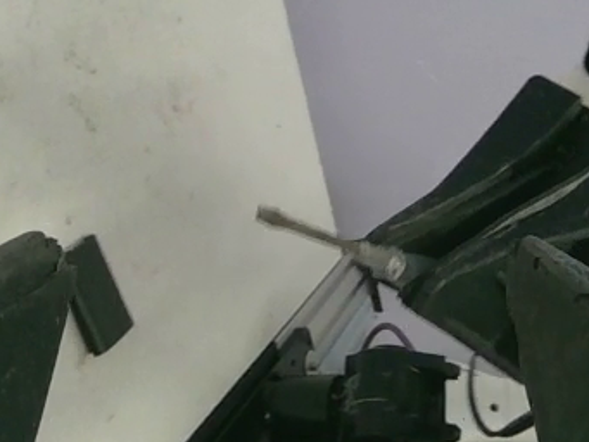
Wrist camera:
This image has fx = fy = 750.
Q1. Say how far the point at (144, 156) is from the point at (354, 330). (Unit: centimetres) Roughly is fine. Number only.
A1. 40

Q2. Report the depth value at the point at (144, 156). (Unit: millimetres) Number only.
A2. 515

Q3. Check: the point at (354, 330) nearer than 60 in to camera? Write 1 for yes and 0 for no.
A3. 1

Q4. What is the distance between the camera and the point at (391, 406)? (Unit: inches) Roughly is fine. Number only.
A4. 22

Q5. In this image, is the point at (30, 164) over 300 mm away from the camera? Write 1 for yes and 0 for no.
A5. 1

